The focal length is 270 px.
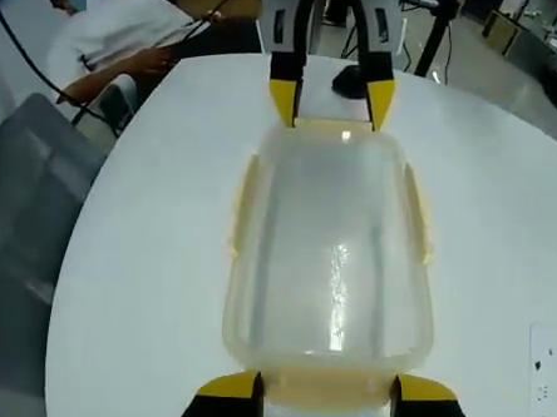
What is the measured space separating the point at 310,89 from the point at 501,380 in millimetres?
457

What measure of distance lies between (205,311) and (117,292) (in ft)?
0.343

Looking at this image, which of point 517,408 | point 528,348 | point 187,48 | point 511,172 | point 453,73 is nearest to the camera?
point 517,408

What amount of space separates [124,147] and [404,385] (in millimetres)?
412

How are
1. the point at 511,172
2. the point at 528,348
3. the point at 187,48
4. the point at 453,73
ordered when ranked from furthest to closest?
1. the point at 453,73
2. the point at 187,48
3. the point at 511,172
4. the point at 528,348

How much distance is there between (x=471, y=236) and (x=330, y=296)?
192 mm

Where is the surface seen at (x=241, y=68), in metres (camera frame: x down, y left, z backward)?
(-0.250, 0.074, -0.420)

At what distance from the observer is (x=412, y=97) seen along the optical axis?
1.228 feet

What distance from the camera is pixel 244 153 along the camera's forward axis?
30.8 cm

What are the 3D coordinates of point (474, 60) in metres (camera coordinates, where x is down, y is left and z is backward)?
(-1.848, -2.104, -2.067)

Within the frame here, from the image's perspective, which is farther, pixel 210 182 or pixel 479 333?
pixel 210 182

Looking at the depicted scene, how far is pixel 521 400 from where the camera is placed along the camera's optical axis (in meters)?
0.133

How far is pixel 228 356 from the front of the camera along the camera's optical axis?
19.6 centimetres

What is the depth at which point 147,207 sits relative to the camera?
278mm

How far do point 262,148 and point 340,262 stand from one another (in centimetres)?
16.2

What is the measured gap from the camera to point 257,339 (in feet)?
0.571

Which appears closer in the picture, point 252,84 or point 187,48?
point 252,84

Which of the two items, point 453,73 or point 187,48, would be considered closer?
point 187,48

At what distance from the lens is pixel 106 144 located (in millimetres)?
958

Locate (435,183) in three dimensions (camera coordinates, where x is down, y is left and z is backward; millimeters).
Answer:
(-36, -188, -279)

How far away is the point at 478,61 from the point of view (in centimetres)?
207.2

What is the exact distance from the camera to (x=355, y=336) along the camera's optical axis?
172 millimetres

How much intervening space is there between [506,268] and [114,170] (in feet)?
1.687
